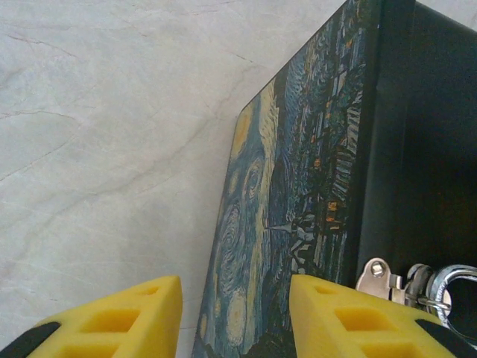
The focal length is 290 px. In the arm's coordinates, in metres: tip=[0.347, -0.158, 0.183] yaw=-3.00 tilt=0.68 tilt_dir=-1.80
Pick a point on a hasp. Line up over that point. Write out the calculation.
Hasp: pixel (375, 277)
Spot straight below the gripper: (180, 254)
Error right in the picture ≈ 0.042 m
Error up in the picture ≈ 0.003 m
Picture right, in the arm's axes = (cos(yaw), sin(yaw)) = (cos(-3.00), sin(-3.00)) = (-0.990, -0.141)
Picture up, in the arm's axes = (-sin(yaw), cos(yaw)) = (0.141, -0.990)
Move = error right * picture right + error up * picture up = 0.042 * (-0.990, -0.141) + 0.003 * (0.141, -0.990) = (-0.041, -0.009) m
Target = tip + move = (0.347, -0.158) + (-0.041, -0.009) = (0.306, -0.167) m
Distance to move = sqrt((-0.041)^2 + (-0.009)^2) = 0.042 m
Lined up already (within 0.02 m)? 0.042 >= 0.02, so no
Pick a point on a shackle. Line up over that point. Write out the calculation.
Shackle: pixel (456, 287)
Spot straight below the gripper: (180, 254)
Error right in the picture ≈ 0.075 m
Error up in the picture ≈ -0.002 m
Picture right, in the arm's axes = (cos(yaw), sin(yaw)) = (cos(-3.00), sin(-3.00)) = (-0.990, -0.141)
Picture up, in the arm's axes = (-sin(yaw), cos(yaw)) = (0.141, -0.990)
Move = error right * picture right + error up * picture up = 0.075 * (-0.990, -0.141) + (-0.002) * (0.141, -0.990) = (-0.075, -0.009) m
Target = tip + move = (0.347, -0.158) + (-0.075, -0.009) = (0.272, -0.167) m
Distance to move = sqrt((-0.075)^2 + (-0.009)^2) = 0.076 m
Lined up already (within 0.02 m)? 0.076 >= 0.02, so no
